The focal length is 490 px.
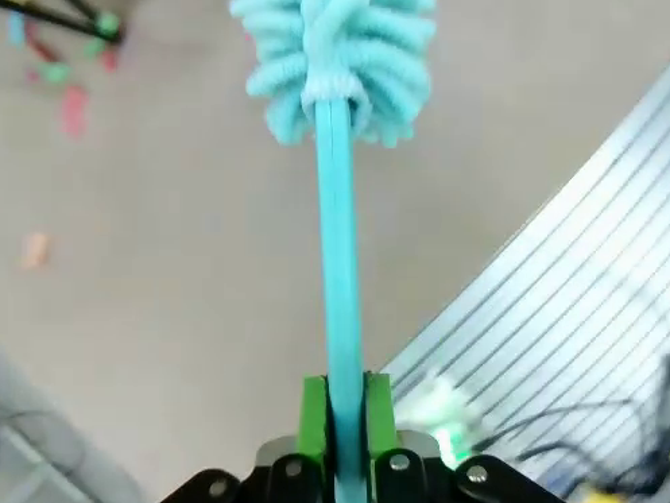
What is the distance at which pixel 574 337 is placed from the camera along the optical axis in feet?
1.898

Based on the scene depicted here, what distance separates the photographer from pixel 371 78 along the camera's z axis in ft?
0.430

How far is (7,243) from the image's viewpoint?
473 millimetres

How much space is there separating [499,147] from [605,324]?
0.324 meters

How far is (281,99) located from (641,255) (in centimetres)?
58.7

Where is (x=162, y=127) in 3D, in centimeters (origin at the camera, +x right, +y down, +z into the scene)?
(-16.1, -11.7, 43.1)

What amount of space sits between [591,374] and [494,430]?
0.153 metres

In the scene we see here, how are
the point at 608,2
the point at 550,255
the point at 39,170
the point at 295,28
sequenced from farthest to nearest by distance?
the point at 550,255
the point at 39,170
the point at 608,2
the point at 295,28

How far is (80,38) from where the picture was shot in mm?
417

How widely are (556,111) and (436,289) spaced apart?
0.196 metres

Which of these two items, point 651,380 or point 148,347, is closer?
point 148,347

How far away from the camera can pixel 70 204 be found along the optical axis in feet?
1.493

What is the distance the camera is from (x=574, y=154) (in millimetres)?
403

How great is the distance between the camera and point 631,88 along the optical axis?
38.5 cm

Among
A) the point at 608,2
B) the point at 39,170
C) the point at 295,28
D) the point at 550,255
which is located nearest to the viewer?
the point at 295,28

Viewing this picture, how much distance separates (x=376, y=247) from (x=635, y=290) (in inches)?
15.07

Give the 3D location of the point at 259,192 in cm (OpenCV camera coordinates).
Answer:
(-6.8, -5.4, 43.6)

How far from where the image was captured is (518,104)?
40.1cm

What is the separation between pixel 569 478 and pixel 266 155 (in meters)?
0.607

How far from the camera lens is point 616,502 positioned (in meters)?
0.562

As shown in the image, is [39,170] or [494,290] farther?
[494,290]

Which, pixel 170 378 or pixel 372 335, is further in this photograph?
pixel 170 378

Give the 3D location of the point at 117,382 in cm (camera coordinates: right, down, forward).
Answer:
(-24.1, 14.5, 49.6)
